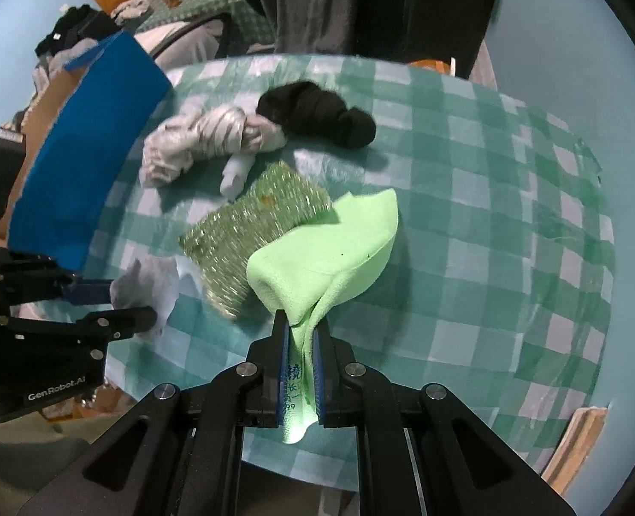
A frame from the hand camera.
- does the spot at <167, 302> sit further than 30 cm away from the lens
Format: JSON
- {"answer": false}
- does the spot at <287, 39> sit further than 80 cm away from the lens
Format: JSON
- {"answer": false}
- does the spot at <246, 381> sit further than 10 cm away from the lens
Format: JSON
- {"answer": false}
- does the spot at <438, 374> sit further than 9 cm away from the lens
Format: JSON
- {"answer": true}
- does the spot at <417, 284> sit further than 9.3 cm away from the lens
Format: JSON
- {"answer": true}
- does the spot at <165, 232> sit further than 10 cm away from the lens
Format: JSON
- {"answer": true}
